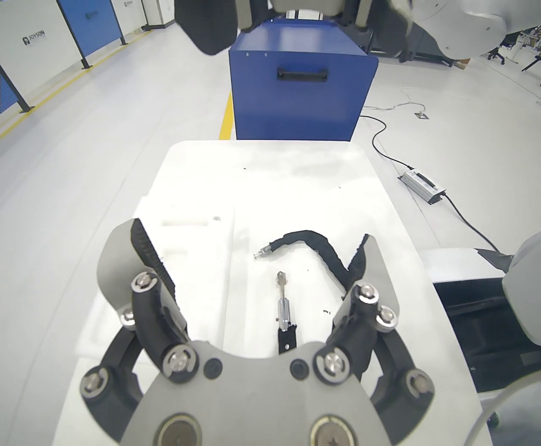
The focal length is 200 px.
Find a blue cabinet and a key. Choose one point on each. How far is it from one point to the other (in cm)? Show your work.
Blue cabinet: pixel (295, 84), depth ≈ 56.9 cm
Key: pixel (281, 282), depth ≈ 36.1 cm
Offset in the image plane ≈ 51.3 cm
Depth offset = 56.9 − 36.1 = 20.8 cm
Distance = √(offset in the image plane² + depth offset²) = √(51.3² + 20.8²) = 55.4 cm
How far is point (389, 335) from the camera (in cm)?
7.5
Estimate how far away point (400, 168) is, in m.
1.498
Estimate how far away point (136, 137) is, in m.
1.726
